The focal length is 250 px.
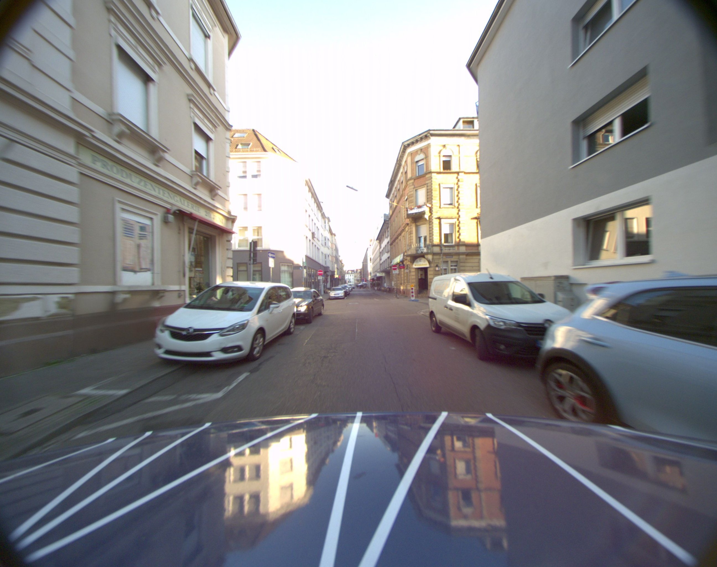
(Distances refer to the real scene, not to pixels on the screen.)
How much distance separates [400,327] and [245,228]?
2163 cm

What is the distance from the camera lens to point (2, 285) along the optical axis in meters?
4.10

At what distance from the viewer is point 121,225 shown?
21.2 ft

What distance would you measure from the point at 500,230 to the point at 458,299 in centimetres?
573

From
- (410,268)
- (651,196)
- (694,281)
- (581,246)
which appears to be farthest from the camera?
(410,268)

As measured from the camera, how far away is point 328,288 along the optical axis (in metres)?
58.4

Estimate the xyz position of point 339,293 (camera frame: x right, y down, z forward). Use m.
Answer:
(-2.27, 0.77, 27.79)

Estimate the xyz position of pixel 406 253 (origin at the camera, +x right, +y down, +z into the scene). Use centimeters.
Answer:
(542, -380, 2951)

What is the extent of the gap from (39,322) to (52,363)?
79cm

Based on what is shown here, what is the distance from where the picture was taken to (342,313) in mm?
14271

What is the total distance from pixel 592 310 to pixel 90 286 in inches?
351

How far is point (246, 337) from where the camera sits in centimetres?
490

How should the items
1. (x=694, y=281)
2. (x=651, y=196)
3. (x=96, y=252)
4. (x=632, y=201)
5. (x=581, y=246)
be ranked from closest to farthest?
(x=694, y=281), (x=651, y=196), (x=632, y=201), (x=96, y=252), (x=581, y=246)

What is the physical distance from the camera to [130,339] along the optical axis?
6119 millimetres

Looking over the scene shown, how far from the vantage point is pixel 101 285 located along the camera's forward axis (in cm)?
587

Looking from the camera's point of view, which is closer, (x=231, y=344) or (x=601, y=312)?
(x=601, y=312)

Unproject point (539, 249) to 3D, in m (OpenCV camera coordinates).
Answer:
(5.70, -1.18, 8.01)

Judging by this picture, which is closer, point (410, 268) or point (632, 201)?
point (632, 201)

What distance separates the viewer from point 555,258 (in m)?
7.37

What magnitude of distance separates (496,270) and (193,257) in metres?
12.4

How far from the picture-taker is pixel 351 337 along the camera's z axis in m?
7.69

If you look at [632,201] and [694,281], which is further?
[632,201]

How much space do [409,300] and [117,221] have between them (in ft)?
66.9
